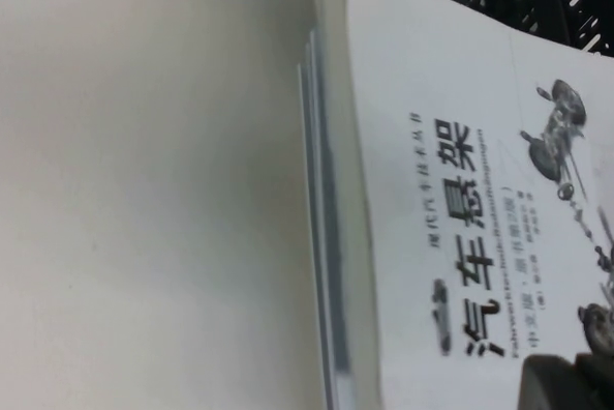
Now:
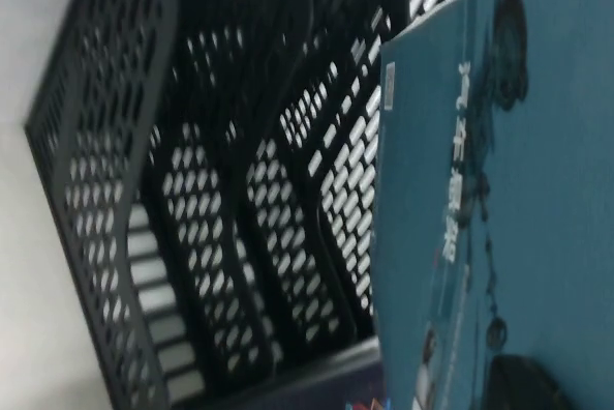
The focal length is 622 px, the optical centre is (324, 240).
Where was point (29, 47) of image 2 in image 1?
out of view
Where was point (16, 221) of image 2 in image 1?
out of view
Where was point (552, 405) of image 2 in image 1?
on the gripper
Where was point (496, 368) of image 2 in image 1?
on the gripper
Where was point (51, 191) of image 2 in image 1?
out of view
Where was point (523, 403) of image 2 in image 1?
on the gripper
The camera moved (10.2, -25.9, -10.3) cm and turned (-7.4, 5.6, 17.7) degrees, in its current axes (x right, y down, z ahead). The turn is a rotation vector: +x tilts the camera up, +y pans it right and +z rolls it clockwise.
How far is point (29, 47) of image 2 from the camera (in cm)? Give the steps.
Same point in image 1: out of view, so can't triangulate
Depth by eye ≈ 44.9 cm
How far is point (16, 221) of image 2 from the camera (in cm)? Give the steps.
Same point in image 1: out of view, so can't triangulate
Depth by eye ≈ 50.6 cm
